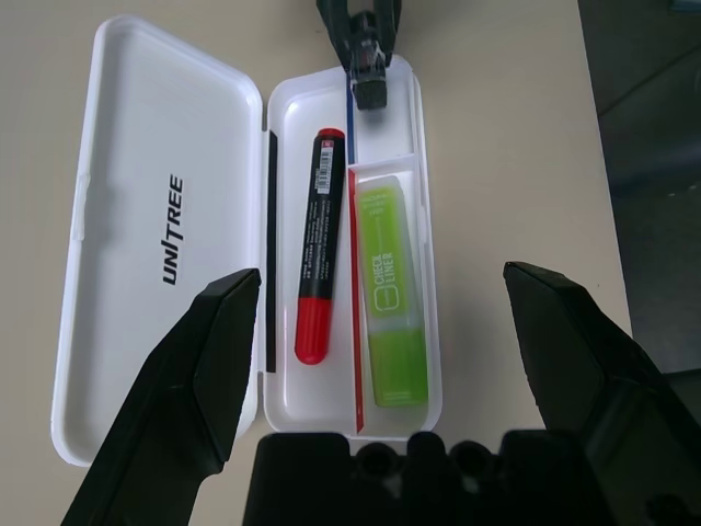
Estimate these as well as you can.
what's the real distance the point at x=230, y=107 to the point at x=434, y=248 13.8 centimetres
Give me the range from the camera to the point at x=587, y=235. 19.7 centimetres
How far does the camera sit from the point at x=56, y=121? 33.6 centimetres
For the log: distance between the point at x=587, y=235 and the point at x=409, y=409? 11.6 centimetres
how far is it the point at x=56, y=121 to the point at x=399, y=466 38.9 centimetres
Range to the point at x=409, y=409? 20.6 centimetres
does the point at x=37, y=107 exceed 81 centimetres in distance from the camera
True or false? false
